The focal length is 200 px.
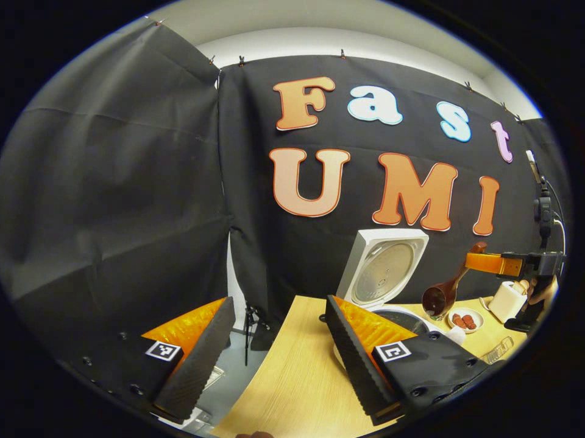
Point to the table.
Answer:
(290,378)

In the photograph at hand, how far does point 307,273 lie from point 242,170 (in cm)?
64.2

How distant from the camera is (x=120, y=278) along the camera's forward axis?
13.09 inches

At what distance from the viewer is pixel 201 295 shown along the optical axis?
0.693 meters

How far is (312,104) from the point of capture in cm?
71.4

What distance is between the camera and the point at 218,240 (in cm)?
82.6

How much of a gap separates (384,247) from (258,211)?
67.8 cm

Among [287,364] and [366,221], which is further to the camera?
[366,221]

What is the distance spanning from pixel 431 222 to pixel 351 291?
0.532 m

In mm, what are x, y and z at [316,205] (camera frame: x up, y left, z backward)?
(64, -100, -800)

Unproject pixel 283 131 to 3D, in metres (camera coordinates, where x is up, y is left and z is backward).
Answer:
(0.442, 0.035, -0.780)

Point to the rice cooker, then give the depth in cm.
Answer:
[383, 274], 42.8 cm

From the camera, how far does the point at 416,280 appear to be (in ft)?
2.321

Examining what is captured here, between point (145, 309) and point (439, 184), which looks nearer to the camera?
point (145, 309)

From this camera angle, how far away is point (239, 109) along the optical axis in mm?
822

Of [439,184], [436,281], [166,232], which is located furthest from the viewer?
[436,281]

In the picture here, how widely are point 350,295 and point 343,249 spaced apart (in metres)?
0.403

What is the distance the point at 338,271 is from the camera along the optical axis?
2.713 feet

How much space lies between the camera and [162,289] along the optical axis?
0.478 meters
